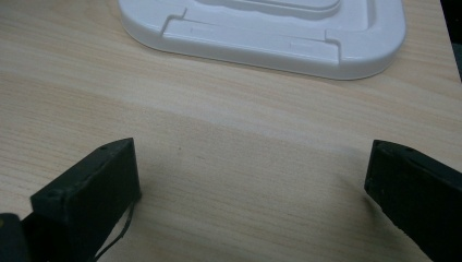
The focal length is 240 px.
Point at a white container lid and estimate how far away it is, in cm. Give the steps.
Pixel: (333, 39)
Edges: (136, 39), (403, 39)
Apparent size = 403 - 136 = 267 px
True size ~ 14.6 cm
Depth = focal length * true size / apparent size = 240 * 14.6 / 267 = 13.1 cm
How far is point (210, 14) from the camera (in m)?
0.139
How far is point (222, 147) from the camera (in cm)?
10.7
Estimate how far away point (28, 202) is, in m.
0.093
